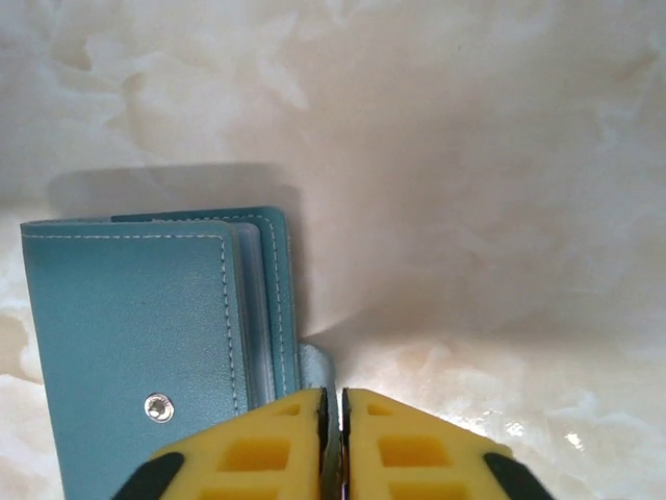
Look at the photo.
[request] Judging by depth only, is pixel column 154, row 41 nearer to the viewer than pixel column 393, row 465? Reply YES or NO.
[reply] NO
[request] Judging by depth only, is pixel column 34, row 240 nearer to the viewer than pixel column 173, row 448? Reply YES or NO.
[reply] NO
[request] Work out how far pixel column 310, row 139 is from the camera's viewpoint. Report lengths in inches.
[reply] 4.5 inches
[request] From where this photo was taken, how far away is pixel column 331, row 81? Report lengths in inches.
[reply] 4.4 inches
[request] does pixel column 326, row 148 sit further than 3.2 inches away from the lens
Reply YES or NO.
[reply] YES
